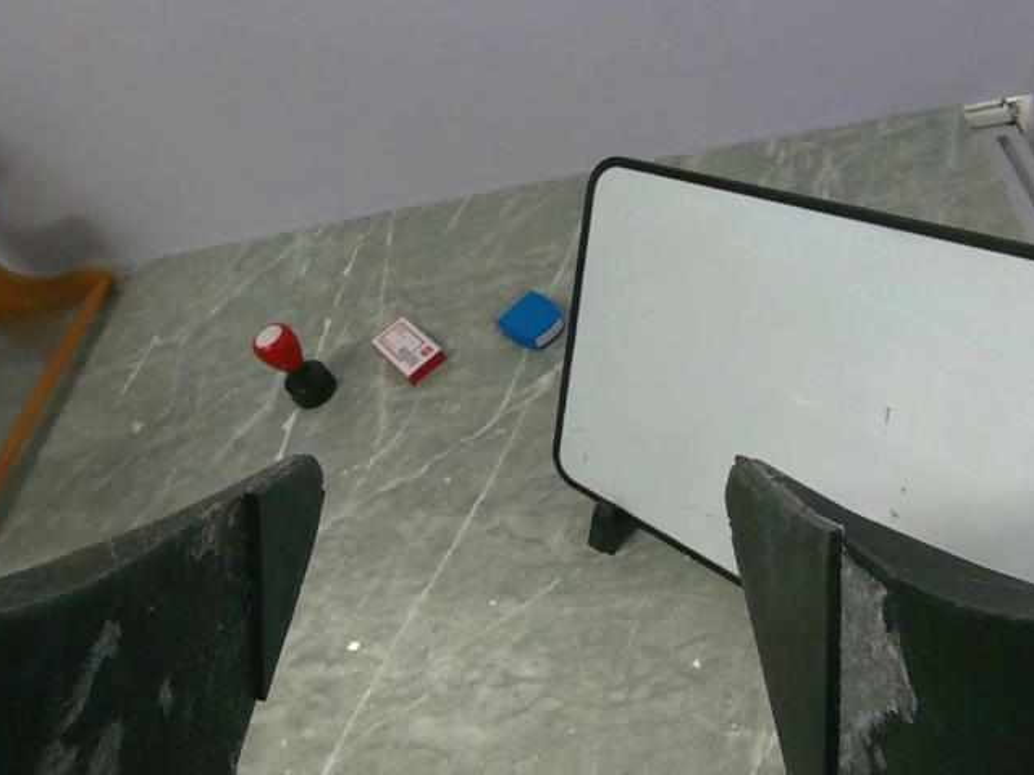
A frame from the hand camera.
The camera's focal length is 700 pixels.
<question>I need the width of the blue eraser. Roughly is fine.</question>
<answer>5 cm.</answer>
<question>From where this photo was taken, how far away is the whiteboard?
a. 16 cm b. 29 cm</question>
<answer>b.</answer>
